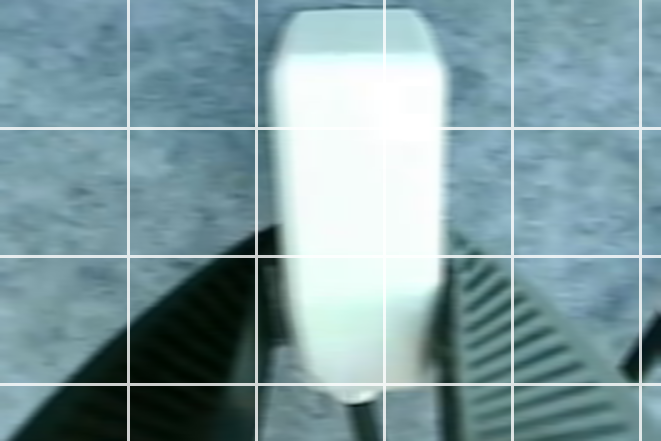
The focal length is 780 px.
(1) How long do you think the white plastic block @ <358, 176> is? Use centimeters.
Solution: 5.8
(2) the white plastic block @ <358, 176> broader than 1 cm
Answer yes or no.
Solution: Yes
